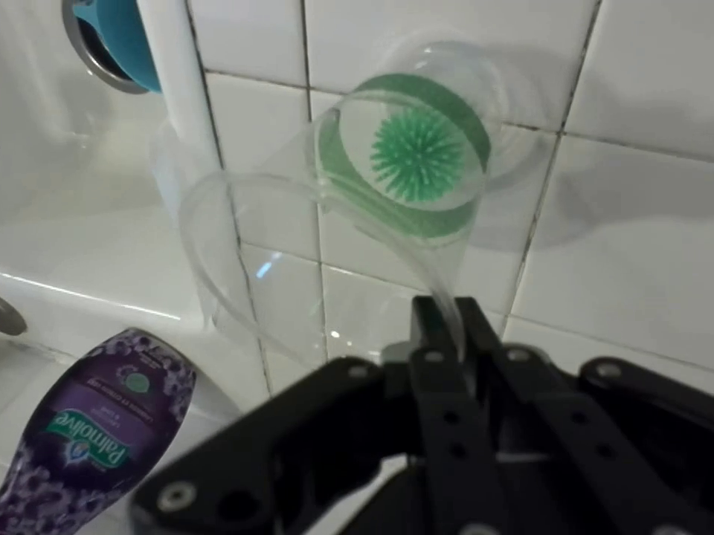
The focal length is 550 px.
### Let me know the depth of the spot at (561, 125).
219 mm.

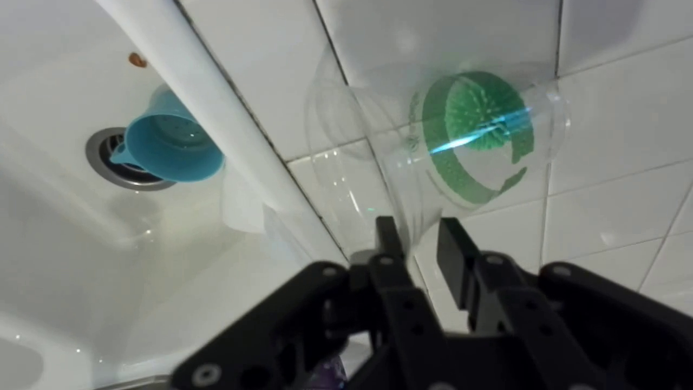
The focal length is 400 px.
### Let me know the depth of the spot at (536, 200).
306 mm.

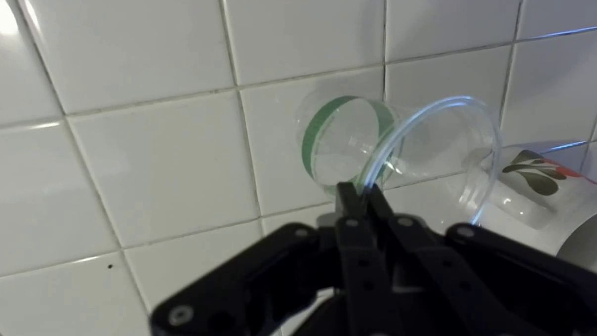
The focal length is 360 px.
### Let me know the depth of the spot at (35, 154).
238 mm.

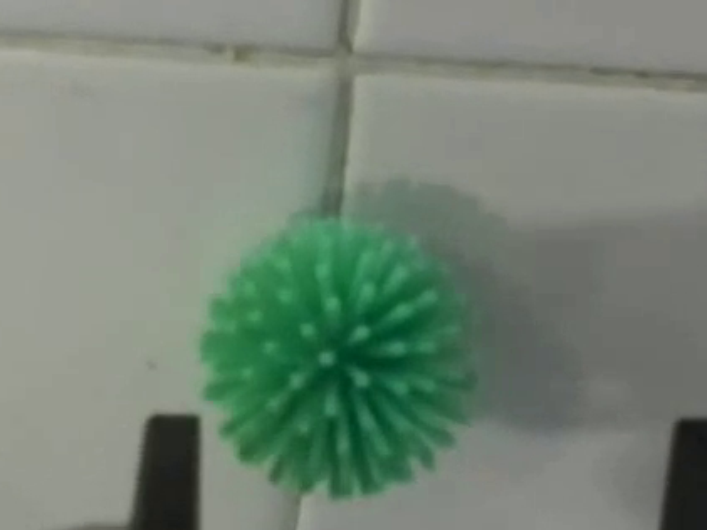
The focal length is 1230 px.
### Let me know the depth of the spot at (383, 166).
180 mm.

